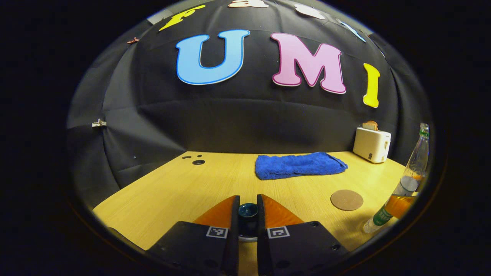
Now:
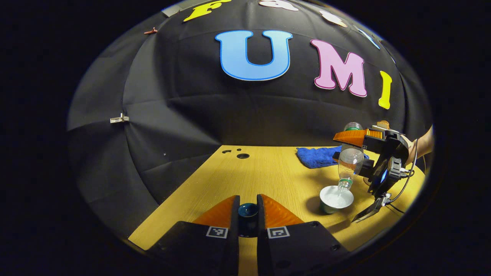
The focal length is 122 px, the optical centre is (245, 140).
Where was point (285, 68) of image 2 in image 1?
[238, 67]
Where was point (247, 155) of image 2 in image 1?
[203, 162]
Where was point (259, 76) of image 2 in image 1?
[210, 79]
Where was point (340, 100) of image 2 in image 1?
[310, 98]
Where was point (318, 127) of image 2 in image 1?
[284, 131]
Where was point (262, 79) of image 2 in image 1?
[213, 81]
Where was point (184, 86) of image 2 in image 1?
[150, 94]
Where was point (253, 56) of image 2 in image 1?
[206, 59]
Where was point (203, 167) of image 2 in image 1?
[156, 171]
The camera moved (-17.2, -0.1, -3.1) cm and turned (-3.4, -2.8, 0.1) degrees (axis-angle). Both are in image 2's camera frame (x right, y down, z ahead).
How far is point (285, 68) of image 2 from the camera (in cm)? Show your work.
In image 1: (238, 67)
Lens distortion: too large to triangulate
Estimated depth ~ 40.4 cm
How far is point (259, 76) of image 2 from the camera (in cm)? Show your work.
In image 1: (210, 79)
Lens distortion: too large to triangulate
Estimated depth ~ 43.2 cm
